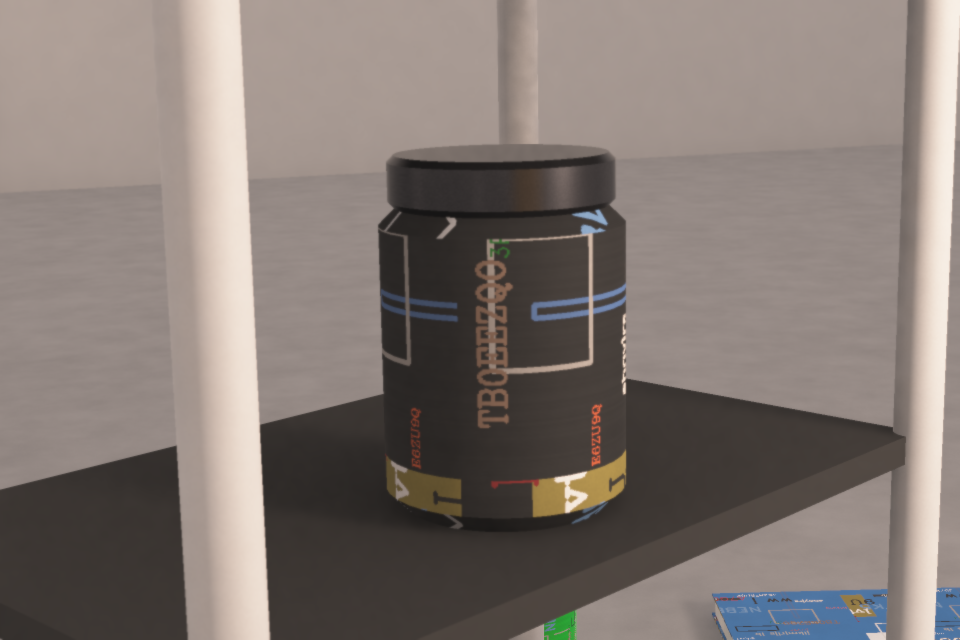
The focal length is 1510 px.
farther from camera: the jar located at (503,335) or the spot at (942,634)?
The spot at (942,634)

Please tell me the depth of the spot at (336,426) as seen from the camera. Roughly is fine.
53 centimetres

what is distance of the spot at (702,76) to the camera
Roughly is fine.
372 centimetres

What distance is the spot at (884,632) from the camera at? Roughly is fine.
77 centimetres

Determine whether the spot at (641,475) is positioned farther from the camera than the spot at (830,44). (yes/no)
No

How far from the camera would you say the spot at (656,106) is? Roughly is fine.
369 centimetres

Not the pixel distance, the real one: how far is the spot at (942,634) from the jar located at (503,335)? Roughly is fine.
46 centimetres

